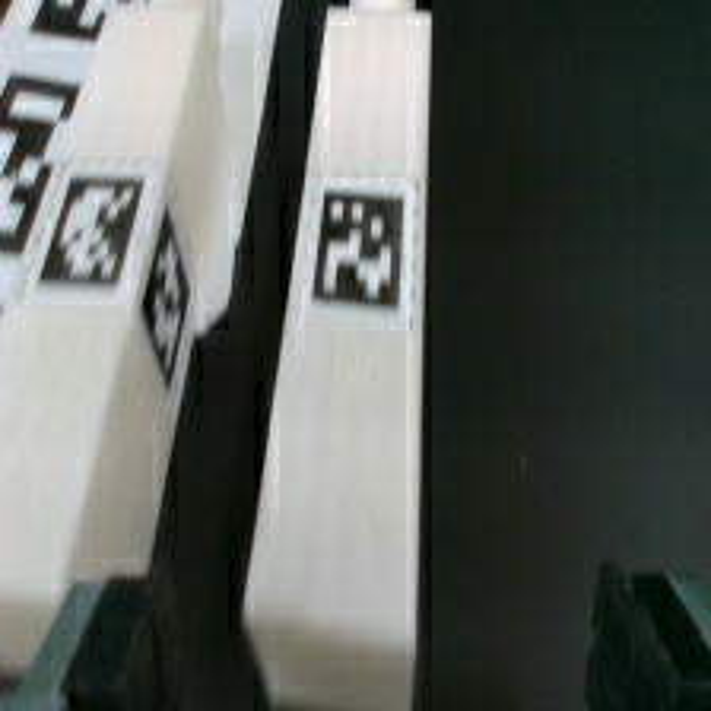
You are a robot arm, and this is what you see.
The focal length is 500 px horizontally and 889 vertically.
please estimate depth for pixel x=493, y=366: 14.1 cm
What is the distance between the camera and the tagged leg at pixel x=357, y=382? 10.5 cm
